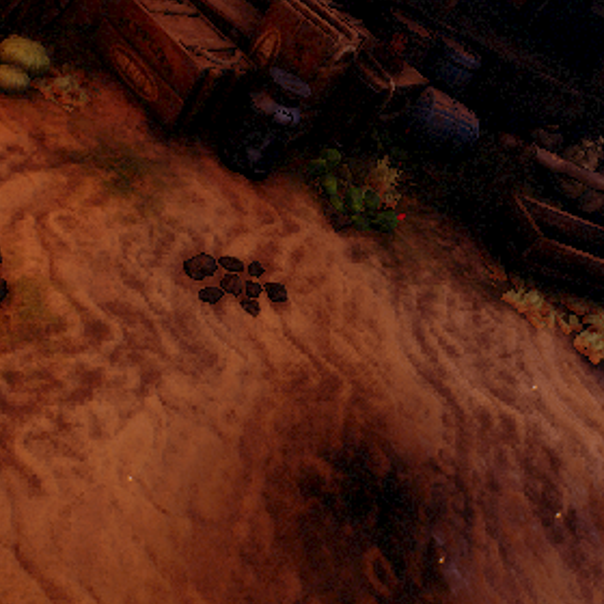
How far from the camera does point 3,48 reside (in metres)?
4.38

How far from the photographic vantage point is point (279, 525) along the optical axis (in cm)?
327

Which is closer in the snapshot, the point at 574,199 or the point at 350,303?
the point at 350,303

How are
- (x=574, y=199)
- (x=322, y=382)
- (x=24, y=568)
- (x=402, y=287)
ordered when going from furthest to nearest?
(x=574, y=199) → (x=402, y=287) → (x=322, y=382) → (x=24, y=568)

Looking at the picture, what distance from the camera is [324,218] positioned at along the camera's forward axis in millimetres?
5325

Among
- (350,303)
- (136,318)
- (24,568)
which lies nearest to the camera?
(24,568)

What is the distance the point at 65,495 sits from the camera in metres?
2.81

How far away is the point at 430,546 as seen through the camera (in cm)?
366

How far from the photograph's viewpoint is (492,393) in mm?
4901

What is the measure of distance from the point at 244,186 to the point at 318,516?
2.54m

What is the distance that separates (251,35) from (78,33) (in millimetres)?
1413

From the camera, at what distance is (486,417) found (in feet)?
15.3

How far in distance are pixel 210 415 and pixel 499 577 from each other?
5.64 feet

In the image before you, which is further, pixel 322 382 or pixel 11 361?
pixel 322 382

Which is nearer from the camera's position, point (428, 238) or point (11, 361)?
point (11, 361)

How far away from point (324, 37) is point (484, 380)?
271cm

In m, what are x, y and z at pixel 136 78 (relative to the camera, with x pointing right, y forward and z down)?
(-1.26, 5.03, -1.71)

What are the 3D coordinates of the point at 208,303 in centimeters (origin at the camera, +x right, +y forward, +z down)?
(-55, 397, -1)

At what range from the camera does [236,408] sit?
356 centimetres

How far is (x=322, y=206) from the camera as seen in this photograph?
541 cm

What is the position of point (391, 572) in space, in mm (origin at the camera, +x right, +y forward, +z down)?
(408, 3407, 1246)

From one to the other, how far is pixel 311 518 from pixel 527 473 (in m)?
1.73

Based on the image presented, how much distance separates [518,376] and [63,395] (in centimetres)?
336
